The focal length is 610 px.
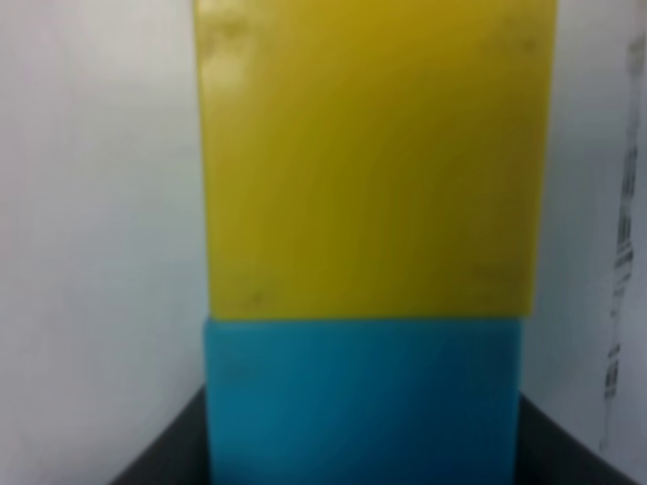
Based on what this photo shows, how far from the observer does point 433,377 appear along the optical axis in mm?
87

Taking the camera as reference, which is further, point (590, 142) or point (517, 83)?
point (590, 142)

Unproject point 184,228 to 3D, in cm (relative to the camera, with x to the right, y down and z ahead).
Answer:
(-2.5, -0.3, 10.9)

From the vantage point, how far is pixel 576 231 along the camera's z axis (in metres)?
0.110

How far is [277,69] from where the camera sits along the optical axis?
0.078 m

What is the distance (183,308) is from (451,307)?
0.166 feet

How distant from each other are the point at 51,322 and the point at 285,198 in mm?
56

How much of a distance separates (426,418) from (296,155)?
1.64 inches

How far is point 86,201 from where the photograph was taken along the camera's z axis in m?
0.106

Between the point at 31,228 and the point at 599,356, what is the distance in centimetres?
10.4

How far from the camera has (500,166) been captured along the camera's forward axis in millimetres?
80

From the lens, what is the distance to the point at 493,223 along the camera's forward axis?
8.2 centimetres

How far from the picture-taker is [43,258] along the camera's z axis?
0.108 m

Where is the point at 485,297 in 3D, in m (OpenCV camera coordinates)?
(0.022, 0.007, 0.085)

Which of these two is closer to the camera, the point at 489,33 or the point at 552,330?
the point at 489,33

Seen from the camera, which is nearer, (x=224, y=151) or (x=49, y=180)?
(x=224, y=151)

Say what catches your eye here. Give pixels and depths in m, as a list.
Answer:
- yellow cube (369,151): 0.081 m
- blue cube (365,398): 0.088 m

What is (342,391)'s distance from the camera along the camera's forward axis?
0.088 meters
